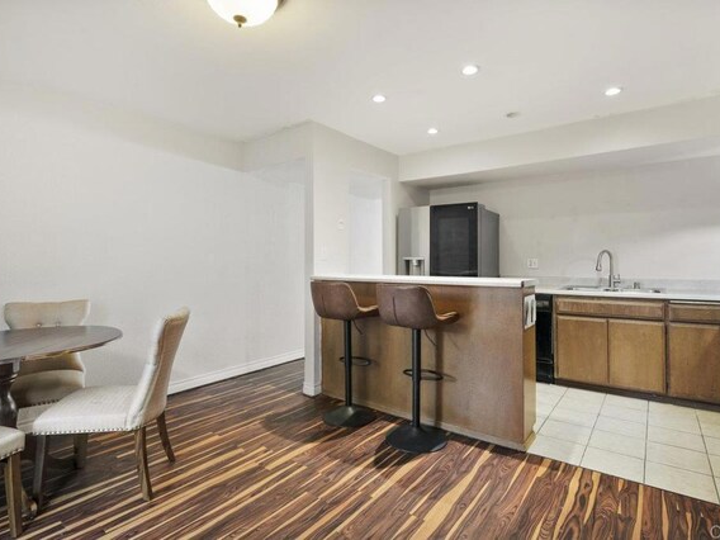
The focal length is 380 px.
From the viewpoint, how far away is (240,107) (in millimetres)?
3200

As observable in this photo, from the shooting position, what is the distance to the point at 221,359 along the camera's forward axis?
157 inches

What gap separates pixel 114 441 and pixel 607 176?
197 inches

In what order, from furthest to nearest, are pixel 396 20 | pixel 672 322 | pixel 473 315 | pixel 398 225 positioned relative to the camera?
1. pixel 398 225
2. pixel 672 322
3. pixel 473 315
4. pixel 396 20

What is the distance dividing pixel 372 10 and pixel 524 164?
7.91 feet

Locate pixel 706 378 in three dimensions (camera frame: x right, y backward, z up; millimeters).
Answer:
(2779, -3003, -869)

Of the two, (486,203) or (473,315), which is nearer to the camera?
(473,315)

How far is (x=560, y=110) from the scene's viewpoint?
10.6ft

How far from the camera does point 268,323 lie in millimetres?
4472

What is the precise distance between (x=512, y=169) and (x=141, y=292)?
380 centimetres

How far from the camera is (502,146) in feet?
12.8

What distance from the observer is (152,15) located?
204 cm

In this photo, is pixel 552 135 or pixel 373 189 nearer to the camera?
pixel 552 135

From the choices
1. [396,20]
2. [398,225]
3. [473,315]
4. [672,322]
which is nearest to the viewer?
[396,20]

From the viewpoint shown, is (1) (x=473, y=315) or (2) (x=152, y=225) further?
(2) (x=152, y=225)

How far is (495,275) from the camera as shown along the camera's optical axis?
14.9ft

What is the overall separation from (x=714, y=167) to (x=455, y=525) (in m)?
3.97

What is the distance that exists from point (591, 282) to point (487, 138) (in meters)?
1.90

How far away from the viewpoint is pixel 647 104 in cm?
308

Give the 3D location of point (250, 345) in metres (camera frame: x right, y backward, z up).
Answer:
(-1.22, -4.27, -0.84)

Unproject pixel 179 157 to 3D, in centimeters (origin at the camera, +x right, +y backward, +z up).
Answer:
(-171, -365, 106)

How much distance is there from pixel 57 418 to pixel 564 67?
3.62m

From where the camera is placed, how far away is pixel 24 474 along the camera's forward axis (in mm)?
2239
